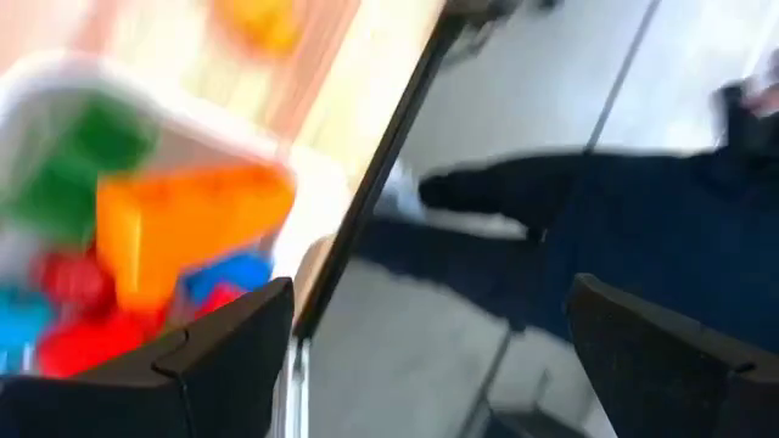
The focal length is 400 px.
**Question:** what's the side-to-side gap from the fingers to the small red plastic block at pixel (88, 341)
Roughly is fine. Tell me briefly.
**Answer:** 15 cm left, roughly.

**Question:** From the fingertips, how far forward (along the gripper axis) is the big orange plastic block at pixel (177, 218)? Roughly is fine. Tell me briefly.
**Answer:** Estimated 7 cm.

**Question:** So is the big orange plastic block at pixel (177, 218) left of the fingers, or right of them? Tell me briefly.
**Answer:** left

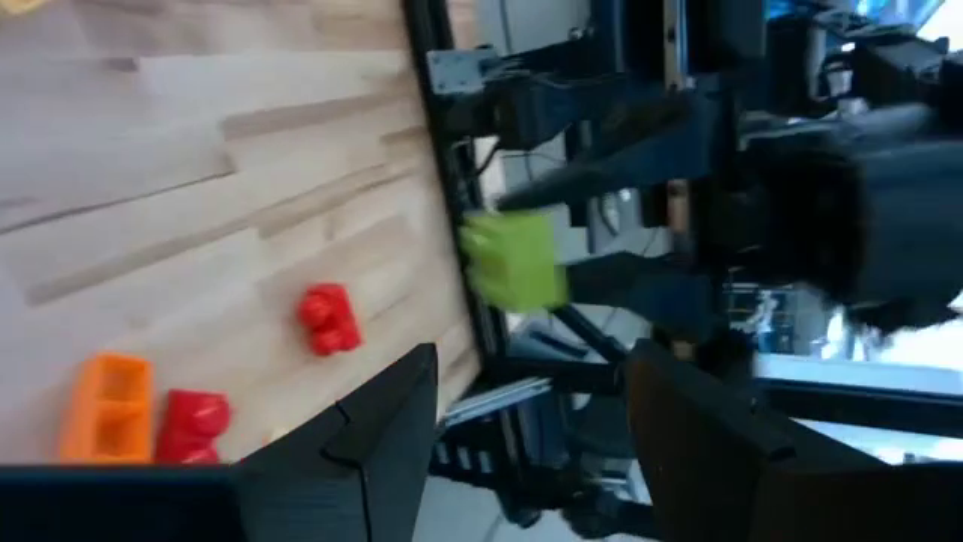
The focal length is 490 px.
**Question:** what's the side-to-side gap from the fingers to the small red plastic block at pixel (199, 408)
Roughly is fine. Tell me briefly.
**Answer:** 21 cm left, roughly.

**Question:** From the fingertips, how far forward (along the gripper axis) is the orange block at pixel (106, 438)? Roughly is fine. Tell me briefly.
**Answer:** Estimated 13 cm.

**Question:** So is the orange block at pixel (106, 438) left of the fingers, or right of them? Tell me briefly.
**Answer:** left

